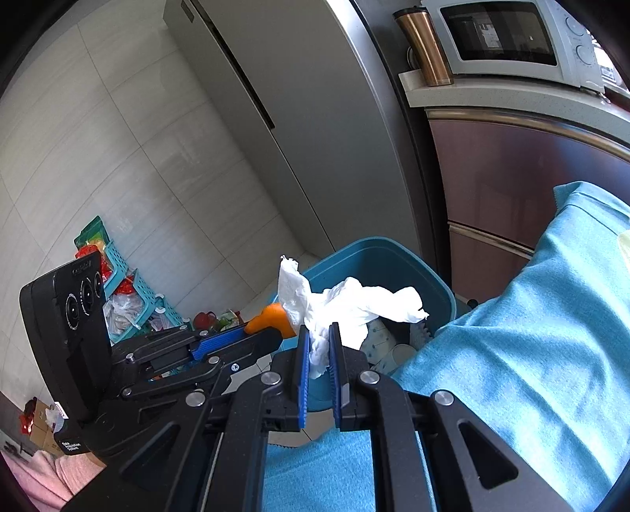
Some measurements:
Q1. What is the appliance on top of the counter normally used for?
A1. It is a microwave, normally used for heating food.

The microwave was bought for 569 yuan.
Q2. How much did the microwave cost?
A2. The microwave cost 569 yuan.

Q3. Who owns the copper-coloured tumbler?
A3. Can't tell from the photo

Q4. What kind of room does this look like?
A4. A kitchen with a tiled floor

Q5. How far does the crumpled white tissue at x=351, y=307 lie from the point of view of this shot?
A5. Approximately 133 millimeters.

